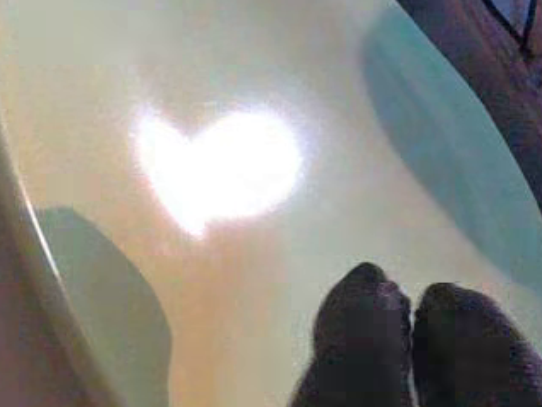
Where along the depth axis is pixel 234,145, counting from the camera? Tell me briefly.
Around 157 mm.

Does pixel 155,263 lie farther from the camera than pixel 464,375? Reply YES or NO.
YES

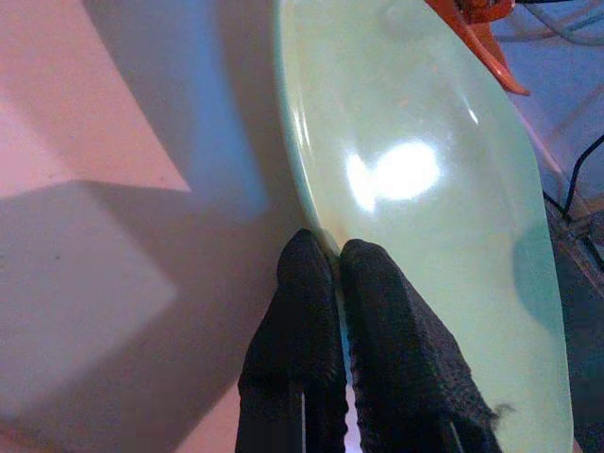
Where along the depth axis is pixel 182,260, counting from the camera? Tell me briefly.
Around 91 mm.

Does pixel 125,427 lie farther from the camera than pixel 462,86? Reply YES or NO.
NO

